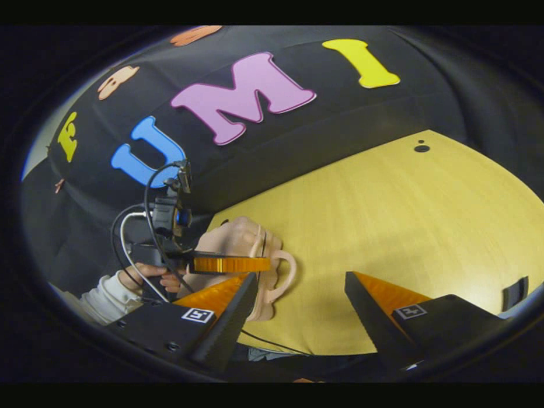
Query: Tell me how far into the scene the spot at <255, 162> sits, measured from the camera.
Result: approximately 62.4 centimetres
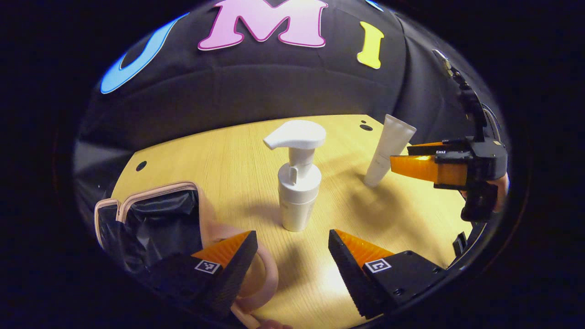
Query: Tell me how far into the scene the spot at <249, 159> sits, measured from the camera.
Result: approximately 38.4 centimetres
